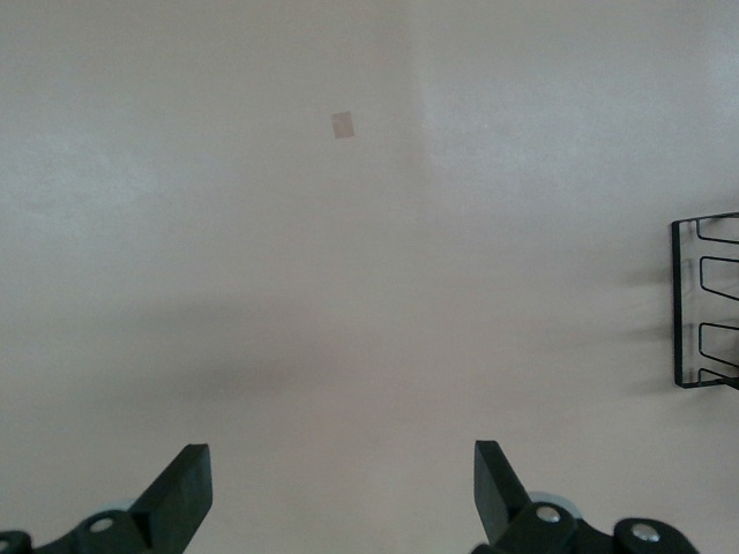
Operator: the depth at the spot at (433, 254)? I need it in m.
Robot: 0.573
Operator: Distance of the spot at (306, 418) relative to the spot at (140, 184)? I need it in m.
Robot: 0.368
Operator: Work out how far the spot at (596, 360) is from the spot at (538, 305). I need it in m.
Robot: 0.113
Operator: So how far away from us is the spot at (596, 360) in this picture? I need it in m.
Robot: 0.599
